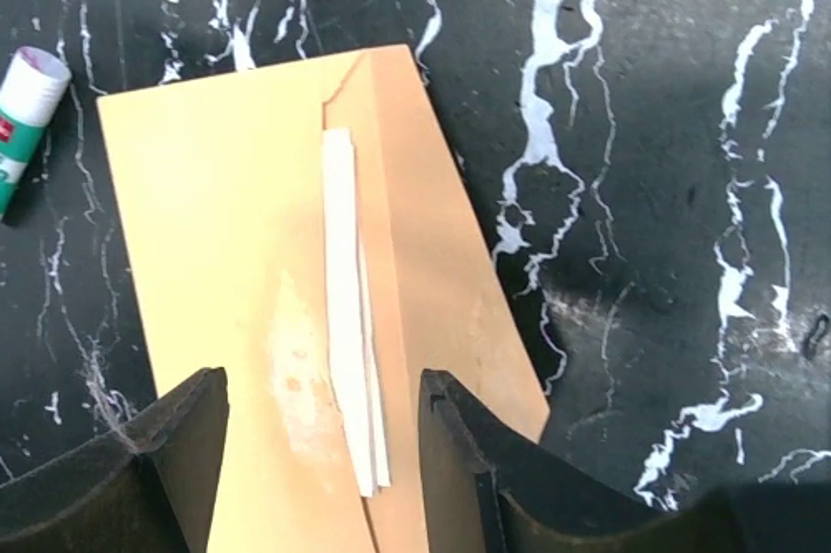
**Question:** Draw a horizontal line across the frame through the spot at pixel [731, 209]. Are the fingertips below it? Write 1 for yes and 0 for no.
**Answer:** 1

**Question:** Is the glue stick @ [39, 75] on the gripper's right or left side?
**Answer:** Left

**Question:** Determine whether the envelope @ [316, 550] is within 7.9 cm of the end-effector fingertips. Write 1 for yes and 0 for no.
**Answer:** 0

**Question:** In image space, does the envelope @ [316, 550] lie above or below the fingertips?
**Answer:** Below

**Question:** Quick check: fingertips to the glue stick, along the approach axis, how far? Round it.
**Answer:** 15 cm

